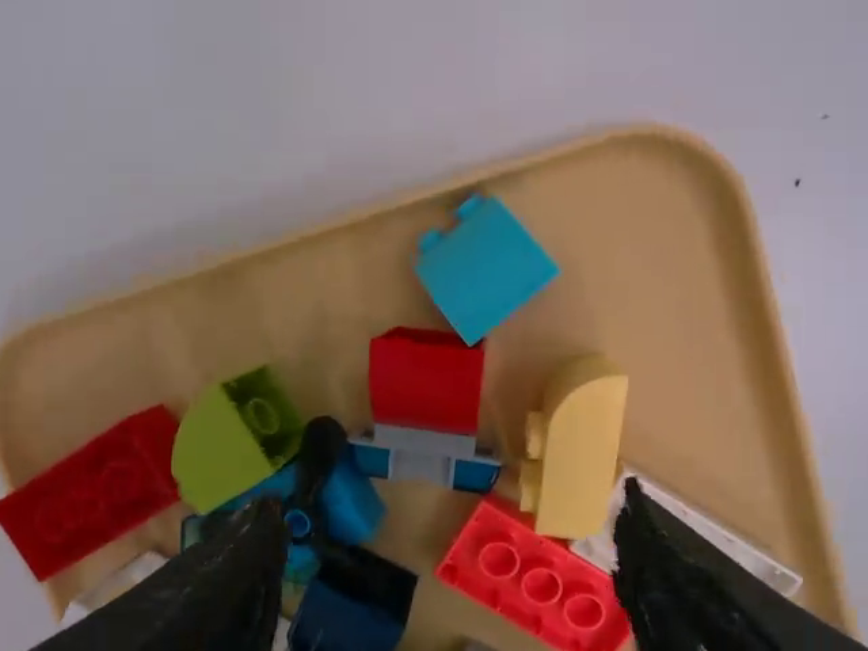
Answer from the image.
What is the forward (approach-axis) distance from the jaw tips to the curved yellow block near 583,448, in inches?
About 1.9 in.
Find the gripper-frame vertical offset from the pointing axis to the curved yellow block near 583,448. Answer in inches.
Down 0.8 in.
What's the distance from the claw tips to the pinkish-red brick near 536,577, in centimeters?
About 9.7 cm.
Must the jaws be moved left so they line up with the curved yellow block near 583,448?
No.
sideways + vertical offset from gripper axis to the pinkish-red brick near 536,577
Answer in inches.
Right 1.2 in / down 3.1 in.
